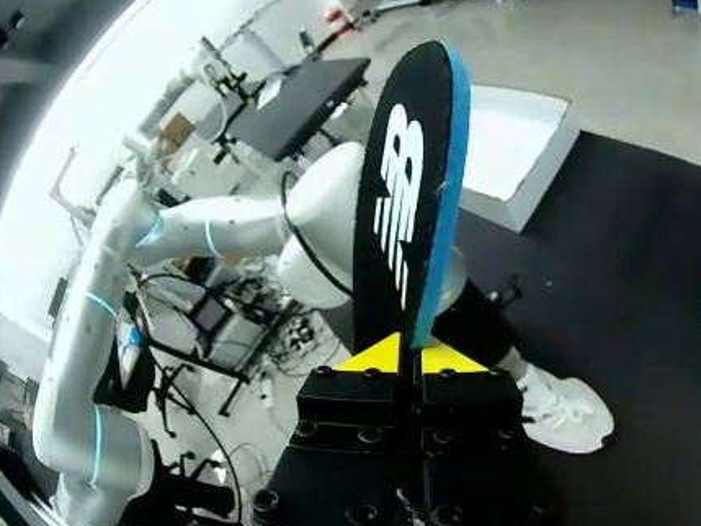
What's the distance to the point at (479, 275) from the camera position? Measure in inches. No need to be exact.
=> ~25 inches
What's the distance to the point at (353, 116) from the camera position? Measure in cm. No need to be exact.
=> ~289 centimeters
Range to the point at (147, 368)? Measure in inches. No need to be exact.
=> ~88 inches
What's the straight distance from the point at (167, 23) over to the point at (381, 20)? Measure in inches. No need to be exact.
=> ~115 inches
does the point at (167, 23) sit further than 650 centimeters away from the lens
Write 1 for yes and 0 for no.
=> 0
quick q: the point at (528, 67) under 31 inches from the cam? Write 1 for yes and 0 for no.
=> 0
